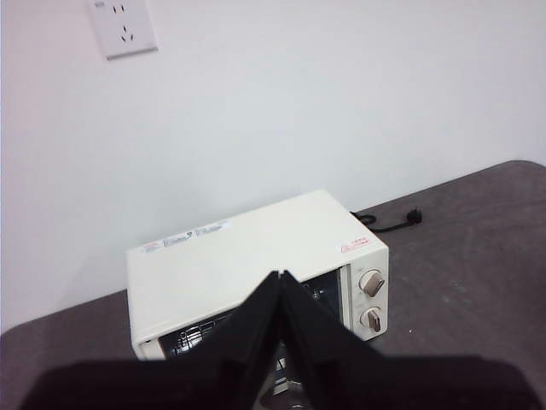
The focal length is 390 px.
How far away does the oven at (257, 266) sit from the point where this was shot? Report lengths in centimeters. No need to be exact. 55
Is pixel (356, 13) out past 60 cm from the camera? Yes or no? Yes.
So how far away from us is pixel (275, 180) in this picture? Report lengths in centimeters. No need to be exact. 88
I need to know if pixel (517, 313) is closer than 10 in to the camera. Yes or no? No.
